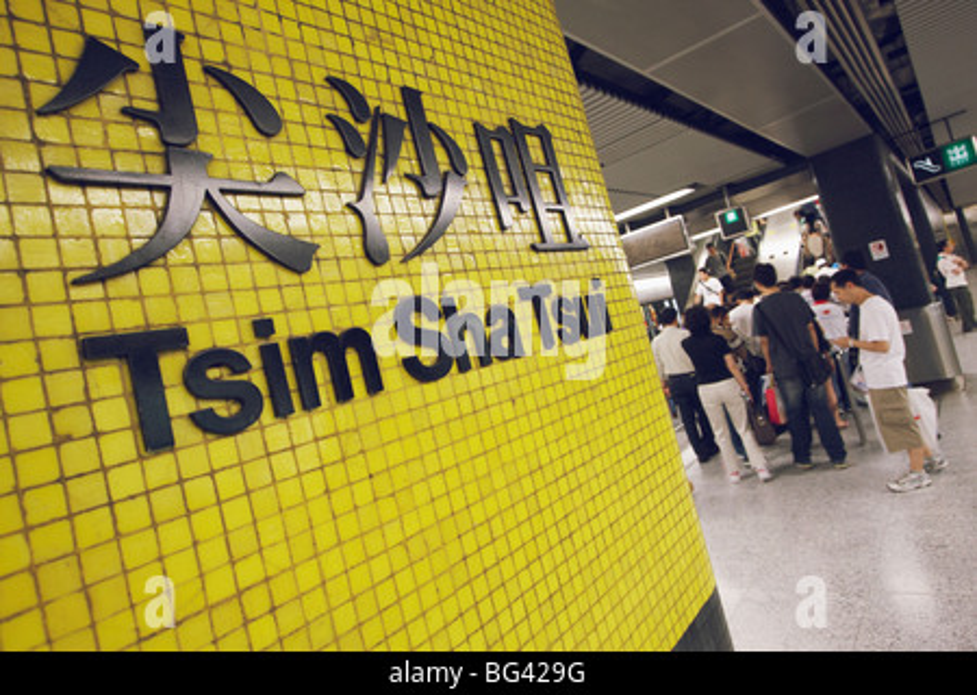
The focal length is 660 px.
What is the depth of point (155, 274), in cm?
193.8
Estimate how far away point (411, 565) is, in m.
2.162
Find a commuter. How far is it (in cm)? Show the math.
Position in the image: (886, 378)
Edges: (849, 270), (919, 487)
Apparent size = sqrt((919 - 849)**2 + (487 - 270)**2) = 228 px
Physical size ~ 152.6 cm
Depth = focal length * physical size / apparent size = 660 * 152.6 / 228 = 441.7 cm
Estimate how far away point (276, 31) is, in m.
2.216
